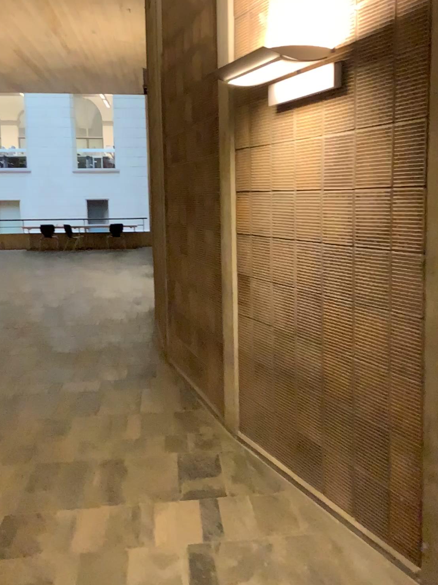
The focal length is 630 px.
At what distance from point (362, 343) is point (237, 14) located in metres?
2.10

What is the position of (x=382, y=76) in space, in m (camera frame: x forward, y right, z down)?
(2.47, 0.66, -0.87)

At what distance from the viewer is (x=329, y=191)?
2885 mm

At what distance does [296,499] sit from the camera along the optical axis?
10.6 ft

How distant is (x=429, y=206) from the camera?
2.26 metres

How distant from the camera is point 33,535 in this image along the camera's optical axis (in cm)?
296

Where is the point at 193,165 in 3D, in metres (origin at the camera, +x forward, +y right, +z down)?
(4.55, -0.19, -0.92)

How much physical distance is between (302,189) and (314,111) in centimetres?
38

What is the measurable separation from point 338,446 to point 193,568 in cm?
86

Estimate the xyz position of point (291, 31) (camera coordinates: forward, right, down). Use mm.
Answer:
(3054, 354, -1287)

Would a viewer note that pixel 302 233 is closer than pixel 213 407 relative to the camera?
Yes

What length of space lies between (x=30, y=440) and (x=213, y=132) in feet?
7.53

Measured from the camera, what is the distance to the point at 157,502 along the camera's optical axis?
3.22m

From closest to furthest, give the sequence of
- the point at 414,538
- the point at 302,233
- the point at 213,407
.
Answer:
the point at 414,538, the point at 302,233, the point at 213,407

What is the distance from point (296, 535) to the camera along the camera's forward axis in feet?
9.45

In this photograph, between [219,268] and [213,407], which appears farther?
[213,407]

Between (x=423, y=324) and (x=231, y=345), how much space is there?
1.89m

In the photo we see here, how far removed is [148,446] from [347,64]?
98.8 inches

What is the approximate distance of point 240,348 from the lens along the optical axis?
13.0 ft

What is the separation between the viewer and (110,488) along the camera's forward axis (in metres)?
3.39

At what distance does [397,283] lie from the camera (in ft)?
8.25

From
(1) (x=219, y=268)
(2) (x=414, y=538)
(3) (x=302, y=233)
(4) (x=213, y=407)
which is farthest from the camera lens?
(4) (x=213, y=407)
